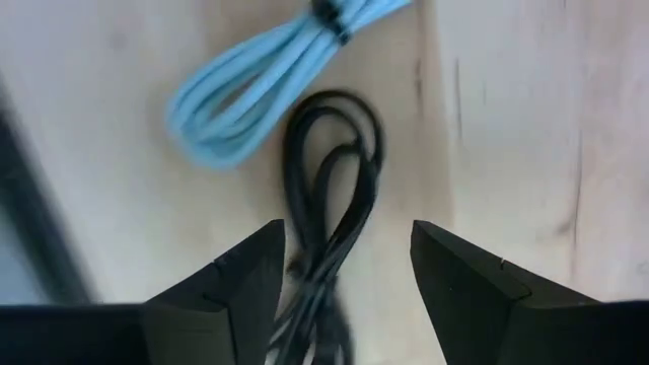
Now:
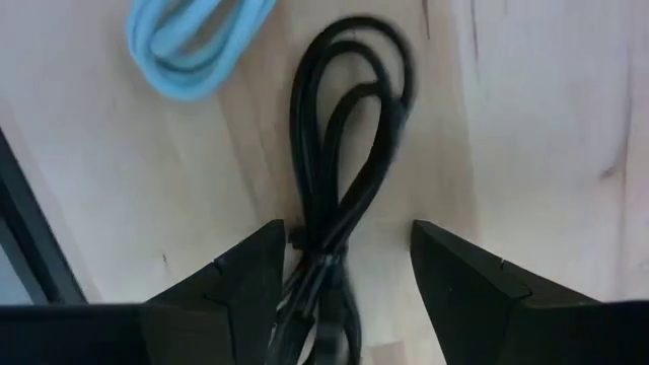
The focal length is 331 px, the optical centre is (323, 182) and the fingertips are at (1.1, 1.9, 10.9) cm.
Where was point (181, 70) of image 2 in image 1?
[214, 143]
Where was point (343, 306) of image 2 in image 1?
[338, 329]
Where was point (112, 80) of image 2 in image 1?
[146, 147]
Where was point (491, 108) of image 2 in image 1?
[470, 167]
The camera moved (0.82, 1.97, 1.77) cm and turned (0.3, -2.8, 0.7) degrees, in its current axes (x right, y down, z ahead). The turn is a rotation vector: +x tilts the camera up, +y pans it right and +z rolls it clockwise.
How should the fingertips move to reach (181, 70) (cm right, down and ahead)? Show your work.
In image 1: (214, 143)
Lens distortion: small
With the camera's turn undone = (214, 143) rotated by (-0.3, 2.8, -0.7) degrees = (231, 147)
Parallax in y = 147 - 70 = 77 px
Pixels from centre = 147 - 182 = -35 px
Depth = (focal length * move down - pixels from centre * move ahead) / parallax = (331 * 1.97 - (-35) * 1.77) / 77 = (652.07 - (-61.95)) / 77 = 714.02 / 77 = 9.3 cm
Right of the camera = (x - centre x) * depth / focal length = (181 - 323) * 9.3 / 331 = -4.0 cm
Down from the camera = (y - centre y) * depth / focal length = (70 - 182) * 9.3 / 331 = -3.1 cm
Offset = (right, down, depth) - fingertips = (-4.0, -3.1, 9.3) - (1.1, 1.9, 10.9) = (-5.1, -5.0, -1.6) cm
Between the fingers? no
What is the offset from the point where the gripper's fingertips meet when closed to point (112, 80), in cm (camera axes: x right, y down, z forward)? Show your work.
In image 1: (146, 147)
Lens distortion: small
With the camera's turn undone = (146, 147) rotated by (-0.3, 2.8, -0.7) degrees = (166, 152)
Parallax in y = 152 - 80 = 72 px
Pixels from centre = 152 - 182 = -30 px
Depth = (focal length * move down - pixels from centre * move ahead) / parallax = (331 * 1.97 - (-30) * 1.77) / 72 = (652.07 - (-53.1)) / 72 = 705.17 / 72 = 9.8 cm
Right of the camera = (x - centre x) * depth / focal length = (112 - 323) * 9.8 / 331 = -6.2 cm
Down from the camera = (y - centre y) * depth / focal length = (80 - 182) * 9.8 / 331 = -3.0 cm
Offset = (right, down, depth) - fingertips = (-6.2, -3.0, 9.8) - (1.1, 1.9, 10.9) = (-7.3, -4.9, -1.1) cm
Between the fingers? no
